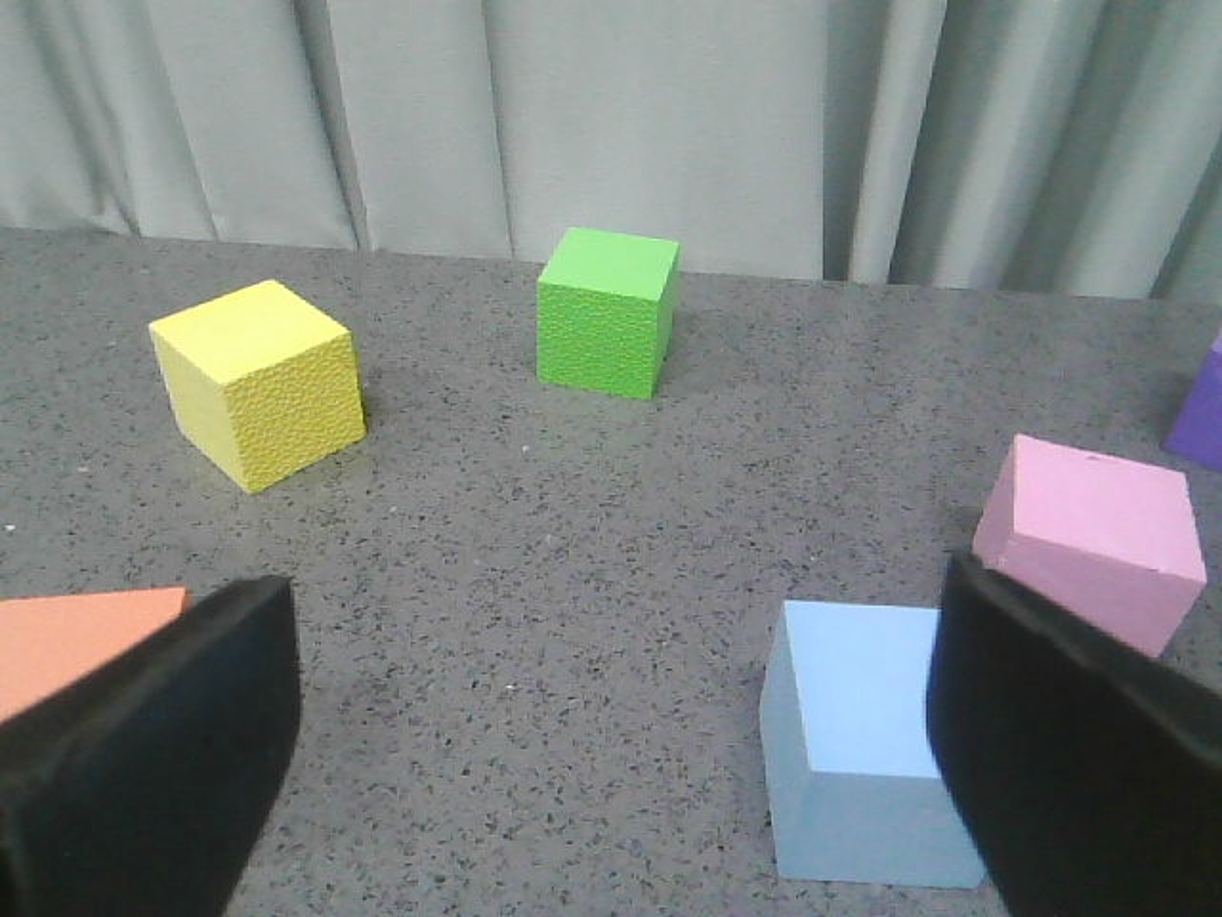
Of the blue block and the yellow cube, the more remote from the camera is the yellow cube.
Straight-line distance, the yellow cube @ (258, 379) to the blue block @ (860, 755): 27.2cm.
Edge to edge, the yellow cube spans 8.9cm.
